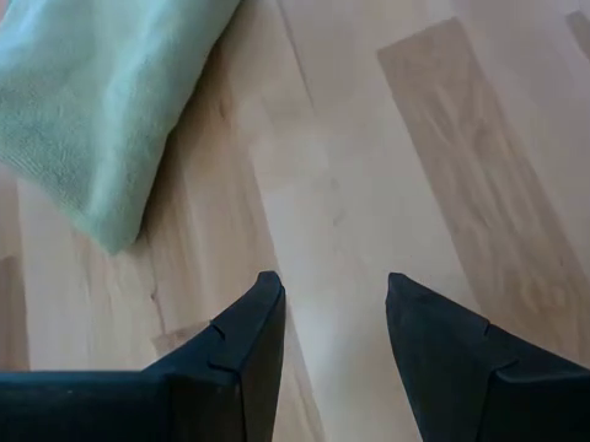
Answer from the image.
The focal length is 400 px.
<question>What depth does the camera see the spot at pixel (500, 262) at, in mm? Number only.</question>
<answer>183</answer>
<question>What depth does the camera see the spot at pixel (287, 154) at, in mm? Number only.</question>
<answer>229</answer>
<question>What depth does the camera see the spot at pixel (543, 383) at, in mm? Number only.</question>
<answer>47</answer>
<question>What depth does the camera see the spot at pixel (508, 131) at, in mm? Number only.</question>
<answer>195</answer>
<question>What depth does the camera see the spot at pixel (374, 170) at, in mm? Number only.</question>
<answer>211</answer>
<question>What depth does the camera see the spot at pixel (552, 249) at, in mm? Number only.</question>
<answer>177</answer>
